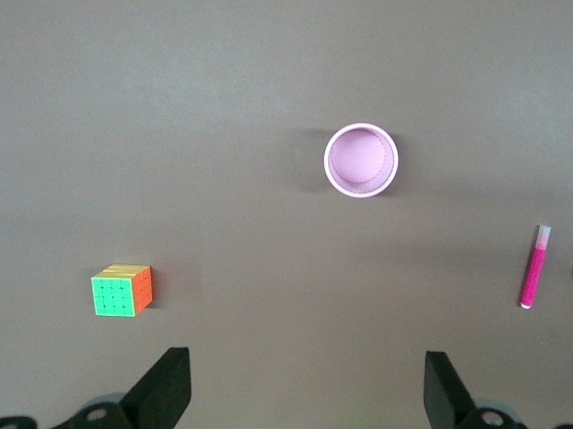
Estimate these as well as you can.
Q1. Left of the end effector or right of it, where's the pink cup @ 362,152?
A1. Confirmed: right.

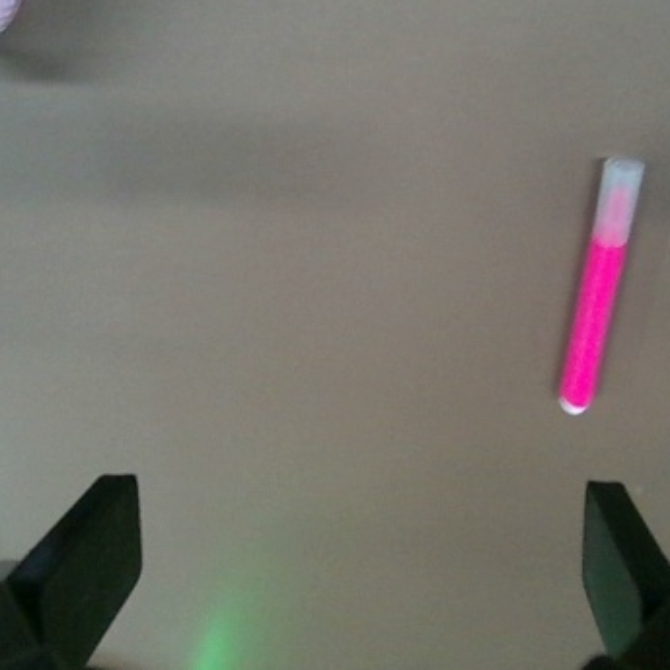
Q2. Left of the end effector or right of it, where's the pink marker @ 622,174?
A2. Confirmed: right.

